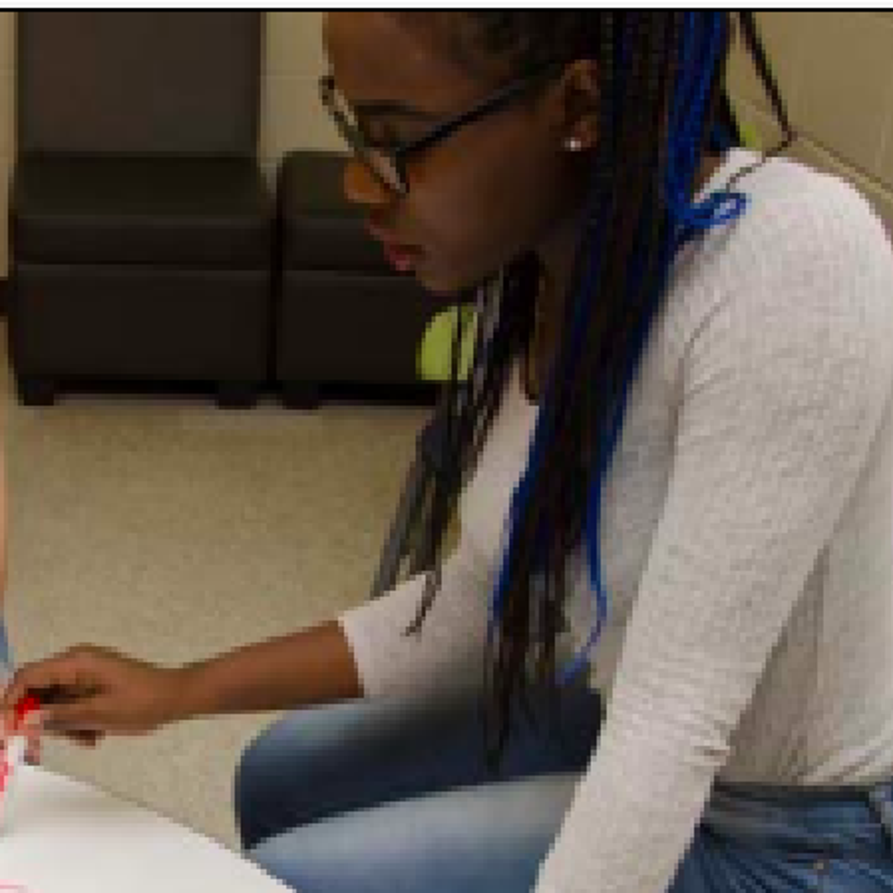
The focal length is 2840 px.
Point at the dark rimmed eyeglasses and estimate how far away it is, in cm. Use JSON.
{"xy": [412, 150], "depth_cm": 186.5}
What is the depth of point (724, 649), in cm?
188.7
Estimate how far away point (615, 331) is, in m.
1.917
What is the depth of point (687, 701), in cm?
189.5
